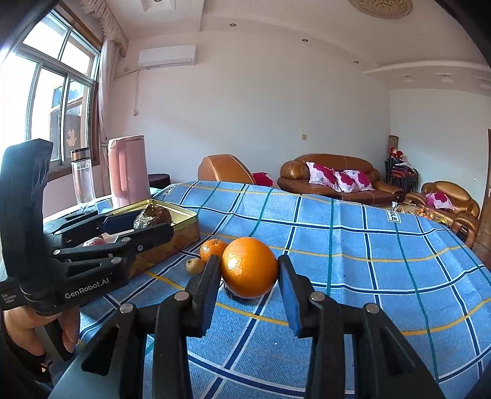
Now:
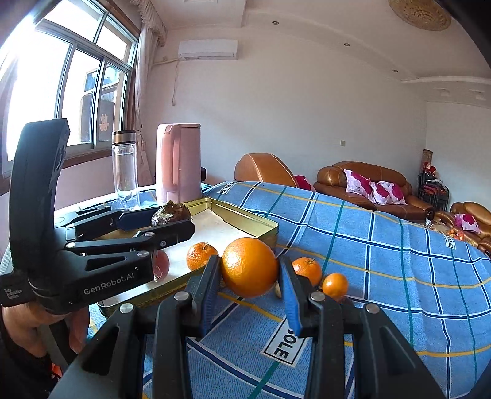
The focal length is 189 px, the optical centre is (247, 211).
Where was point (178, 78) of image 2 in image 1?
[139, 87]
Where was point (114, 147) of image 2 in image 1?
[73, 164]
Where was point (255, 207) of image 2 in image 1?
[191, 203]
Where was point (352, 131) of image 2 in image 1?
[312, 124]
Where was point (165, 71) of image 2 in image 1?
[126, 82]
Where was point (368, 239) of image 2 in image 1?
[293, 221]
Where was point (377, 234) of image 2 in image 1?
[303, 215]
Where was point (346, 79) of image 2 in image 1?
[304, 74]
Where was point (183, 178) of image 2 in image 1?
[131, 186]
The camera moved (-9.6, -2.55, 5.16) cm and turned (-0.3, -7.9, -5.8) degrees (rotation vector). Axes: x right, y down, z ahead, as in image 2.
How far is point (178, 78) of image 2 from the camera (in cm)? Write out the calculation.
Match in image 1: (139, 87)
Lens distortion: too large to triangulate
Estimated depth ≈ 196.4 cm
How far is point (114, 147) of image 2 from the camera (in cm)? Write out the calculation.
Match in image 1: (73, 164)
Lens distortion: too large to triangulate
Estimated depth ≈ 34.3 cm
